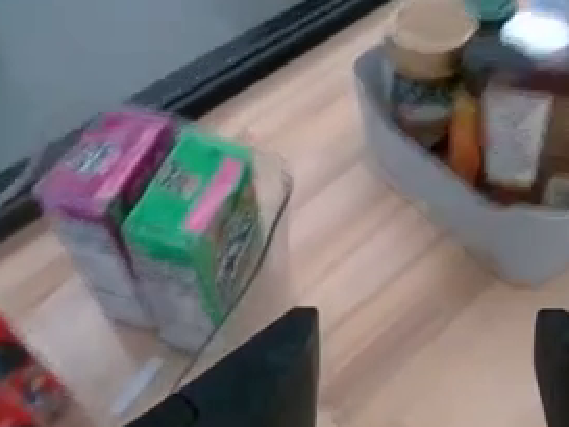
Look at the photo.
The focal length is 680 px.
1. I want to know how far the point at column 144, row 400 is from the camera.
40.6cm
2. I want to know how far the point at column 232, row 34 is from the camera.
208.4cm
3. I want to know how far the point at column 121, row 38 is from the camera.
212.3cm
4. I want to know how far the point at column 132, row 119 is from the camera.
38.4cm
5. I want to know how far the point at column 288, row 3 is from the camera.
216.0cm
